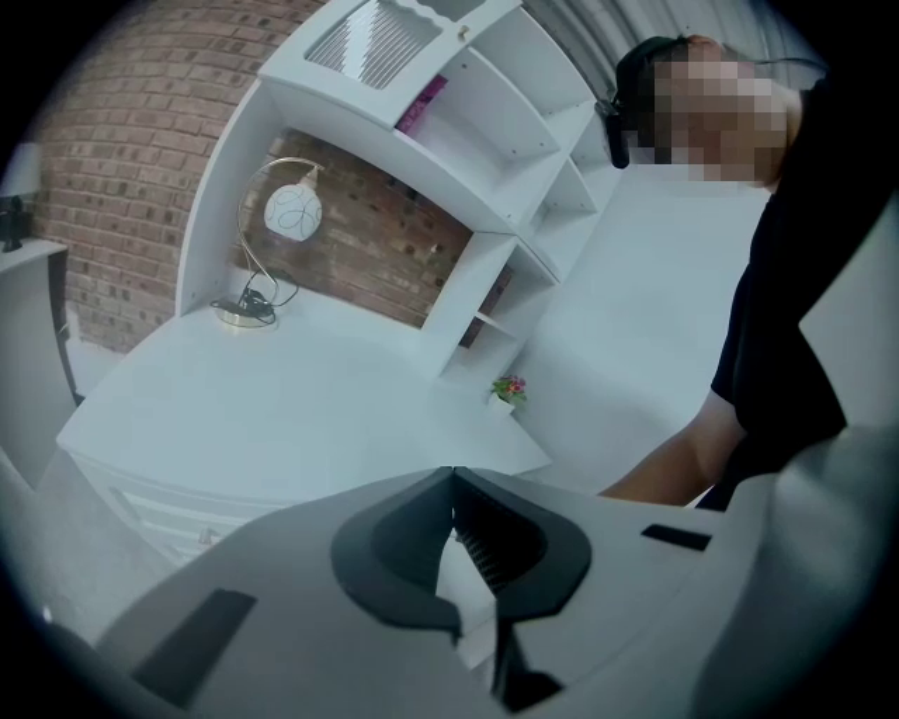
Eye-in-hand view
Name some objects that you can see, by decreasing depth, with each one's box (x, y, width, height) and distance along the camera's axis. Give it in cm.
- potted flower plant: [489, 375, 38, 39]; 67.0 cm
- table lamp: [211, 157, 112, 170]; 33.7 cm

